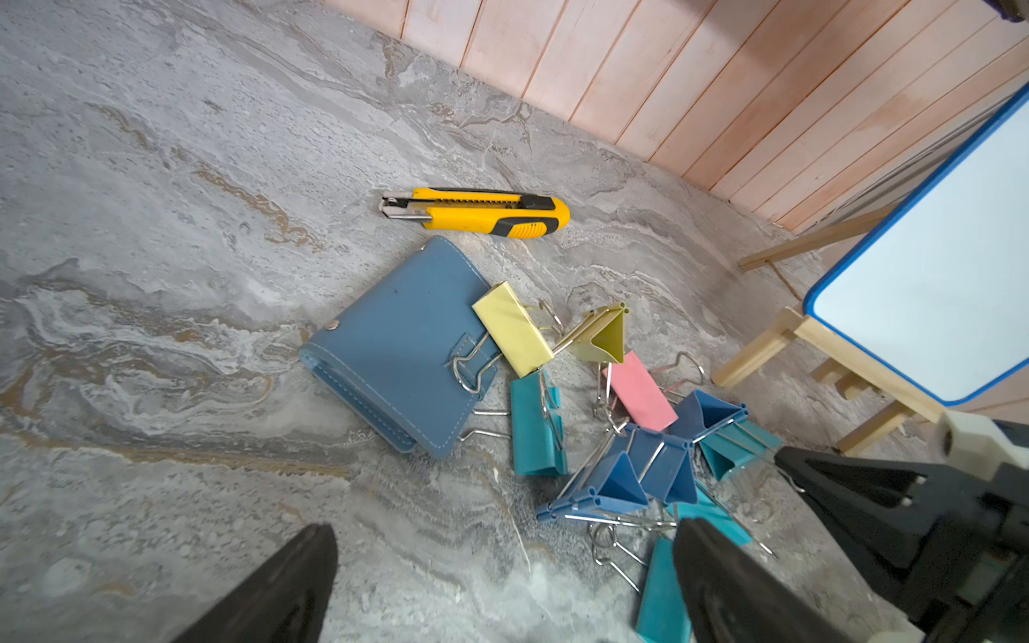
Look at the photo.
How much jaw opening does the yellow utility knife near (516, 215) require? 30 millimetres
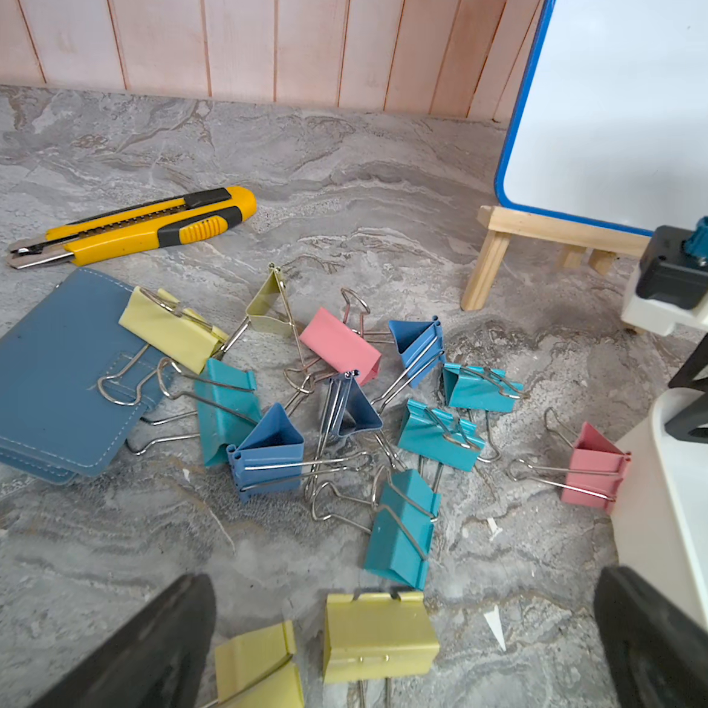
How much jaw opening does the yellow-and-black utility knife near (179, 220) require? 30 millimetres
